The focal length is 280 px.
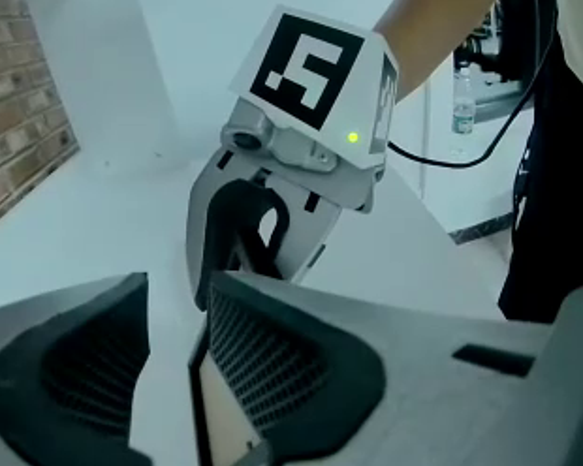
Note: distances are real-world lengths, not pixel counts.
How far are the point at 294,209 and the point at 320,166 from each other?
3.3cm

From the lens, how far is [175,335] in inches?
11.34

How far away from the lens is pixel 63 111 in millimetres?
514

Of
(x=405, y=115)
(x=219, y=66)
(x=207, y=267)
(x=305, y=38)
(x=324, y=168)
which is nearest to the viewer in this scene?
(x=305, y=38)

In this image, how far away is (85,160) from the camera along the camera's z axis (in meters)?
0.498

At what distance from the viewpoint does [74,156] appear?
46.8cm

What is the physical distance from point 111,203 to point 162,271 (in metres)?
0.218

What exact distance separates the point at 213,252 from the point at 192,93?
413 mm

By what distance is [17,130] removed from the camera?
0.372m

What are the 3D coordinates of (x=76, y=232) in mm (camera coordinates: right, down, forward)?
(-354, 21, 400)

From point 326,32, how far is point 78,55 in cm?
53.6

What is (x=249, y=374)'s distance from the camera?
0.101m

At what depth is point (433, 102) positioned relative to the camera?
30.88 inches

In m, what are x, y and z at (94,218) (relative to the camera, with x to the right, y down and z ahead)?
(-0.338, -0.006, 0.429)

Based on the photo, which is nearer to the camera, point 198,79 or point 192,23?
point 192,23

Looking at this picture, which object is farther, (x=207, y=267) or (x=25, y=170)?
(x=25, y=170)

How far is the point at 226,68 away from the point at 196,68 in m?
0.059

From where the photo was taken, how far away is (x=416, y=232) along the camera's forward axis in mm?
348

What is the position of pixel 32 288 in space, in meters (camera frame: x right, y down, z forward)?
(-0.341, 0.108, 0.303)

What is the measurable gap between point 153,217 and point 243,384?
1.317 feet

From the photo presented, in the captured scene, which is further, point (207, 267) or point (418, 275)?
point (418, 275)

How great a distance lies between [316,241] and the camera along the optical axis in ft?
0.606

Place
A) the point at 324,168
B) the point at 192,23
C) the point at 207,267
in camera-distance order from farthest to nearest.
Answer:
the point at 192,23 → the point at 207,267 → the point at 324,168
